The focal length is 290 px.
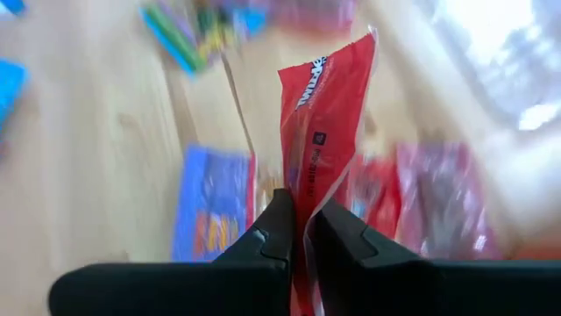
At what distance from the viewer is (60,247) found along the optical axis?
0.167m

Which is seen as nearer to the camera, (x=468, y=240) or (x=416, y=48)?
(x=468, y=240)

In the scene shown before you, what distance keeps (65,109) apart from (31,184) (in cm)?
5.4

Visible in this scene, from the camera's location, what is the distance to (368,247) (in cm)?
6.4

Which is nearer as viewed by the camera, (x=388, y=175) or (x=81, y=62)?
(x=388, y=175)

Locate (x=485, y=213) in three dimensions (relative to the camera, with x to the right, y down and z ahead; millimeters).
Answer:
(128, 35, 177)

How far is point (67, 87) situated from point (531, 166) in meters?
0.326

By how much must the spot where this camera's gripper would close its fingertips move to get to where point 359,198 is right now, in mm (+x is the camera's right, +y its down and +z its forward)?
(39, 7, 67)

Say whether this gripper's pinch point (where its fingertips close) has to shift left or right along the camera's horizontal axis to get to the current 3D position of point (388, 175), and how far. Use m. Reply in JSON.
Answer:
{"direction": "right", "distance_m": 0.059}

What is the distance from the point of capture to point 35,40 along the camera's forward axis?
21.5cm

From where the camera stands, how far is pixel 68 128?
19.2 centimetres

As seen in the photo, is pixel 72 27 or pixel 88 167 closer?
pixel 88 167

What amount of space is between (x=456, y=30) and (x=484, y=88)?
0.054 m

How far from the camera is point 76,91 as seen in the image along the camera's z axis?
20.2 centimetres

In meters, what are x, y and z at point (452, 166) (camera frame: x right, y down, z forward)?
(0.113, 0.006, 0.186)

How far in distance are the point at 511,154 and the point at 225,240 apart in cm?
19.8

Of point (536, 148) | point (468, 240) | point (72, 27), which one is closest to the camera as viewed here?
point (468, 240)

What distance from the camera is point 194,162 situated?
0.581 feet

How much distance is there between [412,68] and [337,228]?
0.185m

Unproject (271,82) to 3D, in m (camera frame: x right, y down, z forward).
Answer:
(-0.006, -0.054, 0.207)

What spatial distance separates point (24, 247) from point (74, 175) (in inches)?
1.86

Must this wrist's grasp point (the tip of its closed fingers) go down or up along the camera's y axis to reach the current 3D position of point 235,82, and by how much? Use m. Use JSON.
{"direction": "up", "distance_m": 0.072}

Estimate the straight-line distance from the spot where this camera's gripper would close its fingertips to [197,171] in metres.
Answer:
0.090

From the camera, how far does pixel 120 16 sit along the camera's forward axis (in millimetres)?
225

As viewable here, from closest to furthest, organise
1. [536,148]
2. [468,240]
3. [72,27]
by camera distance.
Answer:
[468,240], [536,148], [72,27]

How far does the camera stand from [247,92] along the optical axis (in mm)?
204

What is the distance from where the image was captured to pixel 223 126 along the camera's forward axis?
19.5 centimetres
